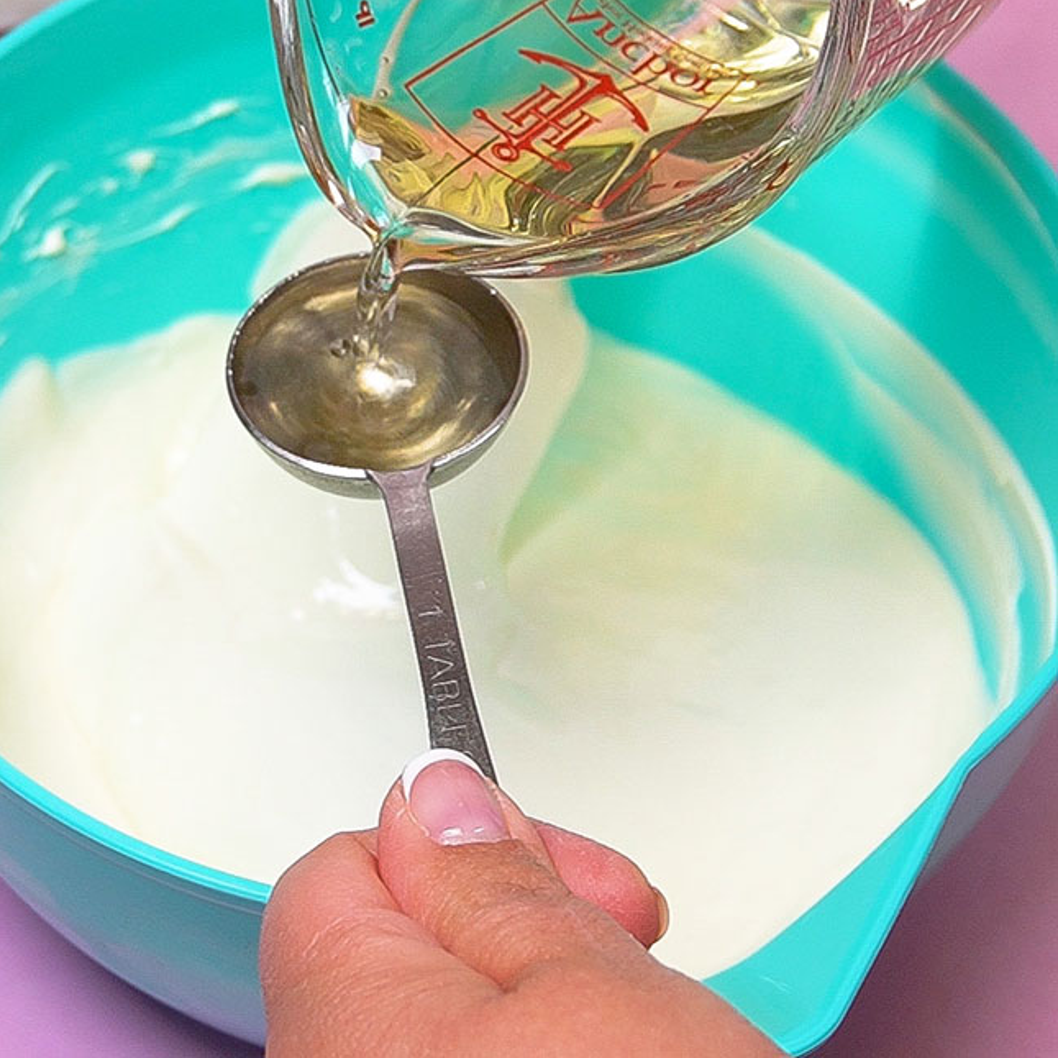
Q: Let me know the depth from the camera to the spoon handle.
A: 0.423 meters
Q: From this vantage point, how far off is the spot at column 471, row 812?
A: 0.325 meters
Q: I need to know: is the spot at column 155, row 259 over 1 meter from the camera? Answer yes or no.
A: no
